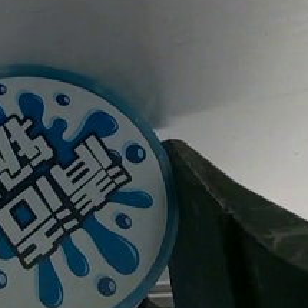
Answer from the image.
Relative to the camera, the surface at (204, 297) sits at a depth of 104 millimetres.
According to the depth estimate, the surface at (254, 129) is 161 millimetres from the camera.
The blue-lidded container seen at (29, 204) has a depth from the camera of 117 millimetres.
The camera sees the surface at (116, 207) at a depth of 125 millimetres.
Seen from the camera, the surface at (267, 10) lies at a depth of 120 millimetres.
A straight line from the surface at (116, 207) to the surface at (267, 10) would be 52 millimetres long.
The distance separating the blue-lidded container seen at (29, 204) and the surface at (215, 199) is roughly 39 millimetres.
